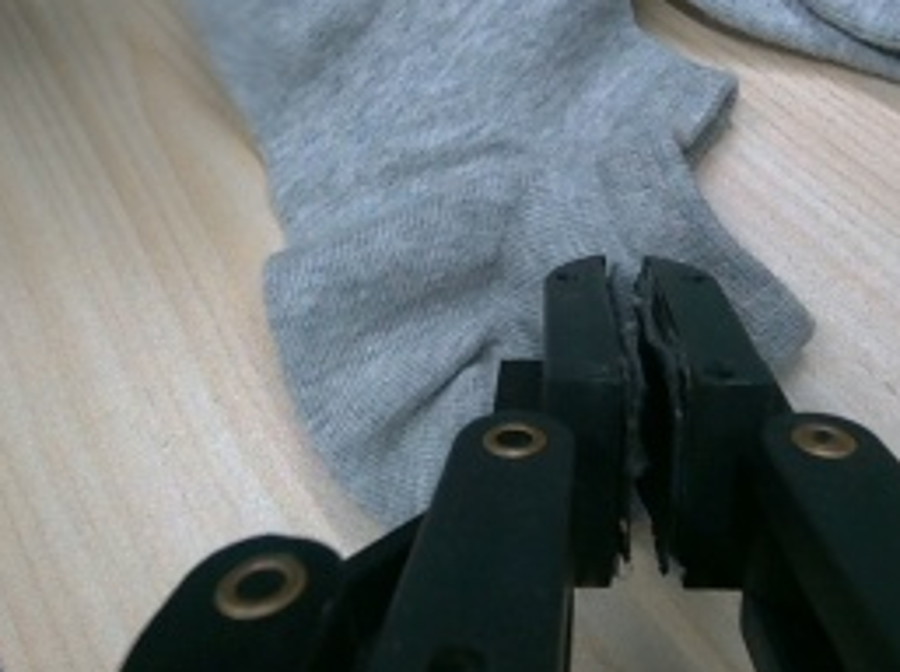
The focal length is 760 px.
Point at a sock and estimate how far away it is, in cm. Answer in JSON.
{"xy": [481, 124], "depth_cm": 12.0}
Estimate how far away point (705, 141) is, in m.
0.127
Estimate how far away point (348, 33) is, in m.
0.136
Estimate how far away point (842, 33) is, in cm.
13.1
